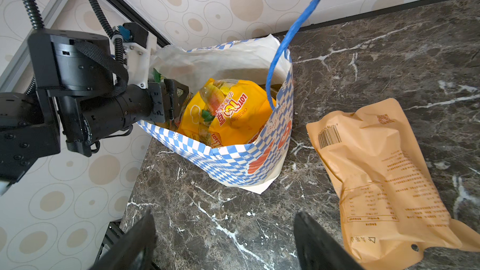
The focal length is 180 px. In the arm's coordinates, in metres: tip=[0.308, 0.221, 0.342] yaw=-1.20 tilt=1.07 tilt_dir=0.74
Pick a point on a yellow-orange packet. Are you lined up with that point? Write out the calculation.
Yellow-orange packet: at (236, 117)
Where the gripper would land if it went straight down: (320, 220)
Gap right in the image ~ -0.070 m
Gap up in the image ~ 0.146 m
Image right, in the arm's axes = (cos(yaw), sin(yaw)) = (cos(-1.20), sin(-1.20)) = (0.362, -0.932)
Image up, in the arm's axes = (-sin(yaw), cos(yaw)) = (0.932, 0.362)
Move = gap right * image right + gap up * image up = -0.070 * (0.362, -0.932) + 0.146 * (0.932, 0.362) = (0.111, 0.118) m
Target = tip + move = (0.308, 0.221) + (0.111, 0.118) = (0.419, 0.339) m
Length of the move = sqrt(0.111**2 + 0.118**2) = 0.162 m
Lined up (within 0.02 m)? 0.162 >= 0.02, so no
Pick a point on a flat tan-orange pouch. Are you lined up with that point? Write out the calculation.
Flat tan-orange pouch: at (379, 178)
Where the gripper would land if it went straight down: (320, 220)
Gap right in the image ~ 0.105 m
Gap up in the image ~ 0.054 m
Image right, in the arm's axes = (cos(yaw), sin(yaw)) = (cos(-1.20), sin(-1.20)) = (0.362, -0.932)
Image up, in the arm's axes = (-sin(yaw), cos(yaw)) = (0.932, 0.362)
Move = gap right * image right + gap up * image up = 0.105 * (0.362, -0.932) + 0.054 * (0.932, 0.362) = (0.088, -0.078) m
Target = tip + move = (0.308, 0.221) + (0.088, -0.078) = (0.396, 0.143) m
Length of the move = sqrt(0.088**2 + (-0.078)**2) = 0.118 m
Lined up (within 0.02 m)? 0.118 >= 0.02, so no
